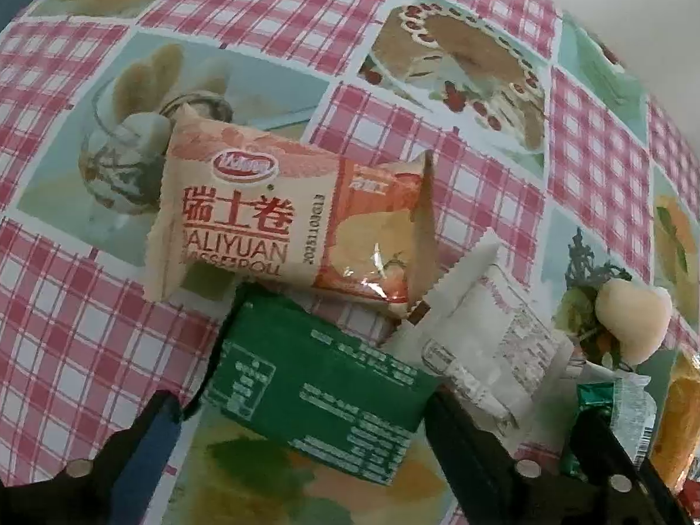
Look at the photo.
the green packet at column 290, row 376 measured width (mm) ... 40
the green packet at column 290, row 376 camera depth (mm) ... 108
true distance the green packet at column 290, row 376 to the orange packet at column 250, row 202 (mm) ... 53
